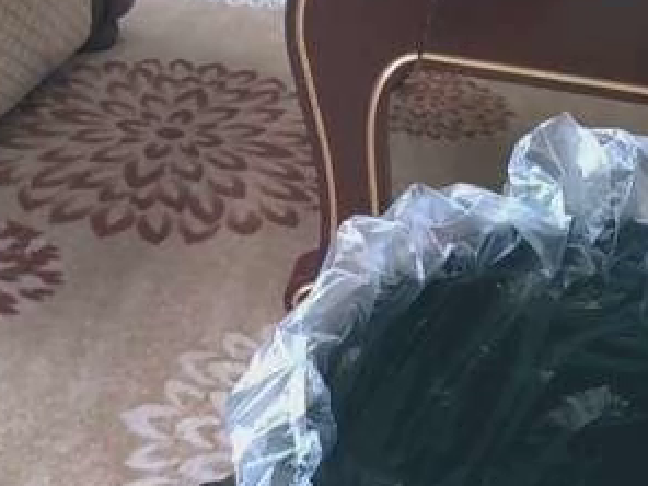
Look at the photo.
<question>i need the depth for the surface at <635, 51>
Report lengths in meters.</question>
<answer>0.753</answer>
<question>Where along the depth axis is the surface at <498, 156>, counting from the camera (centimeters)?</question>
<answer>136.8</answer>
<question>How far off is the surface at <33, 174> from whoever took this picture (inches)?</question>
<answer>44.9</answer>
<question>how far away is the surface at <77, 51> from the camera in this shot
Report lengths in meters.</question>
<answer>1.404</answer>
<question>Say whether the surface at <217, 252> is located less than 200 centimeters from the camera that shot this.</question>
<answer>yes</answer>
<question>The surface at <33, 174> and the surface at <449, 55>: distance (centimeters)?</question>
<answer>62.2</answer>
